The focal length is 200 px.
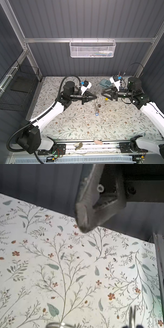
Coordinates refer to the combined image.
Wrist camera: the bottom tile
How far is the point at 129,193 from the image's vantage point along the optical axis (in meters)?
0.167

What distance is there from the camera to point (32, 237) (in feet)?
1.972

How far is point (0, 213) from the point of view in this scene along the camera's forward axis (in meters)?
0.645

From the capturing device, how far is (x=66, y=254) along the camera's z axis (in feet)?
1.910

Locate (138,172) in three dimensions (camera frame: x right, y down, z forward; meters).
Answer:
(0.046, -0.056, 0.157)

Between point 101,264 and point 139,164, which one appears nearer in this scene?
point 139,164

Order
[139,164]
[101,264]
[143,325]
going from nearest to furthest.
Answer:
[139,164] → [143,325] → [101,264]

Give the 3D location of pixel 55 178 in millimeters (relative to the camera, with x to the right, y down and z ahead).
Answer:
(-80, -211, 695)

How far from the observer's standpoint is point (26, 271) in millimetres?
521

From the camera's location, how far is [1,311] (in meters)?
0.447

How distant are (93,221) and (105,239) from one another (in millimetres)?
544

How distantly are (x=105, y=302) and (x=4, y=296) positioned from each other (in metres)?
0.209

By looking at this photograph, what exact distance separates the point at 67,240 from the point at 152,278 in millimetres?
268

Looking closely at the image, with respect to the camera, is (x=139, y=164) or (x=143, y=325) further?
(x=143, y=325)

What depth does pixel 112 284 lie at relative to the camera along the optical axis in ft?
1.758

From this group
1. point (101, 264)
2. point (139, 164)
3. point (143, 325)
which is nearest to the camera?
point (139, 164)

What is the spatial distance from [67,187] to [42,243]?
8.55 inches

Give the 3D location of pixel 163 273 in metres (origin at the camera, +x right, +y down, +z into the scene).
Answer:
(0.249, 0.080, 0.596)

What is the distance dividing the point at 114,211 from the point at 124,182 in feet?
0.105

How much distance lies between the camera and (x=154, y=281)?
568 mm

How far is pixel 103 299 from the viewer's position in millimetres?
500

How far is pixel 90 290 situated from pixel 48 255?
0.140 m
